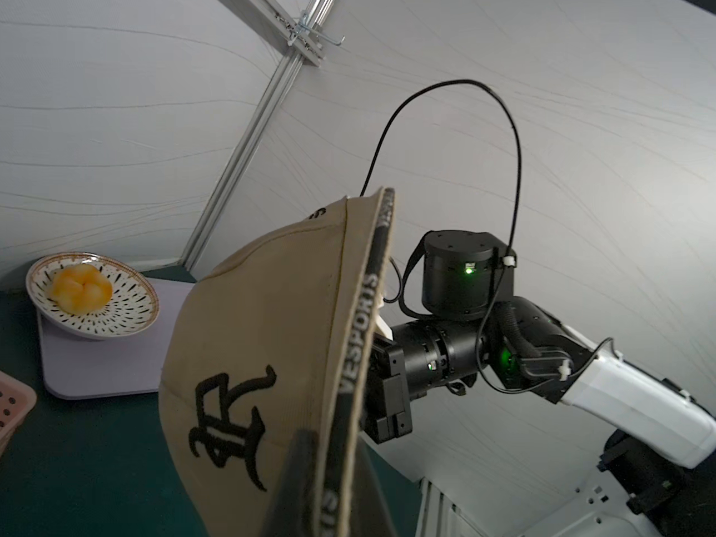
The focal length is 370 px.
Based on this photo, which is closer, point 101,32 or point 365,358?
point 365,358

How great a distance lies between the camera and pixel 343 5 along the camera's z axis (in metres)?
0.763

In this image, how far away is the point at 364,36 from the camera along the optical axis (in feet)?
2.492

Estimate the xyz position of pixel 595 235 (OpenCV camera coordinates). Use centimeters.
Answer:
(41.8, -5.7, 69.6)

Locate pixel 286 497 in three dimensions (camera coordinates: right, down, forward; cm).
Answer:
(-1.4, 4.0, 7.2)

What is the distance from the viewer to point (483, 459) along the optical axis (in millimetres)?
785

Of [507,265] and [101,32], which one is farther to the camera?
[101,32]

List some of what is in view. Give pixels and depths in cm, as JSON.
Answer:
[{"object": "black monogram", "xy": [231, 421], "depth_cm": 11.7}]

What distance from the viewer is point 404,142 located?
0.762 m

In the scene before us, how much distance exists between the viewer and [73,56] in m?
0.441

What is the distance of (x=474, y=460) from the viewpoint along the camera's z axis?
79.0 centimetres

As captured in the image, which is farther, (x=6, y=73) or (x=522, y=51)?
(x=522, y=51)

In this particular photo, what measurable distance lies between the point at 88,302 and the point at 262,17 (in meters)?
0.572

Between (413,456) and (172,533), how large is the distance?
1.666 feet

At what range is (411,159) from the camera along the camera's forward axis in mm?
763

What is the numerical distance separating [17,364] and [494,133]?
0.833 m

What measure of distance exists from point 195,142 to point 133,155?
5.34 inches

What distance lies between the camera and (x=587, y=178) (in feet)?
2.255
